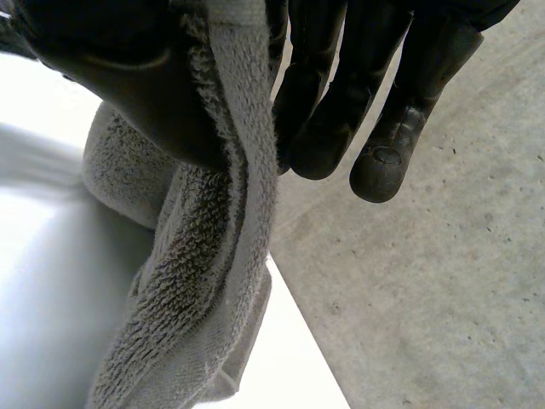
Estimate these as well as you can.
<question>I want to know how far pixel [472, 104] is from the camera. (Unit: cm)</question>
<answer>59.3 cm</answer>
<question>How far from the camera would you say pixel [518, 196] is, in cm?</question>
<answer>54.8 cm</answer>
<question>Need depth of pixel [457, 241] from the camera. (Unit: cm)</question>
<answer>58.7 cm</answer>
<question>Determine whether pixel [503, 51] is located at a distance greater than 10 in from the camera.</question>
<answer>yes</answer>
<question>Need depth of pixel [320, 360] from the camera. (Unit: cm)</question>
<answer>67.0 cm</answer>
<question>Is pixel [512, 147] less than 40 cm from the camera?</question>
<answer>no</answer>
